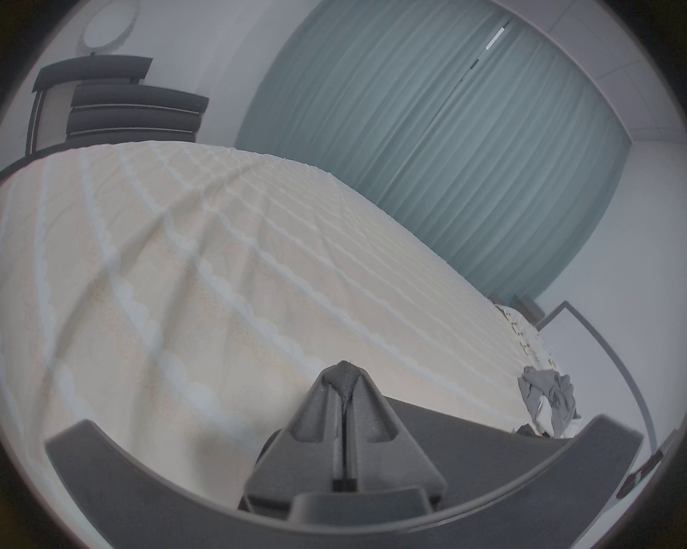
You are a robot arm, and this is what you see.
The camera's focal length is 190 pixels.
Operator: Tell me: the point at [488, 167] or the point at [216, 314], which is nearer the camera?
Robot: point at [216, 314]
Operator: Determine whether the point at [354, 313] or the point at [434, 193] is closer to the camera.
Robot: point at [354, 313]
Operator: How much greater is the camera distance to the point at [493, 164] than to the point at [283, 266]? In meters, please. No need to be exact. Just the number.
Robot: 0.78
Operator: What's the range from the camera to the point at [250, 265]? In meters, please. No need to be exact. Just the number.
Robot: 0.20
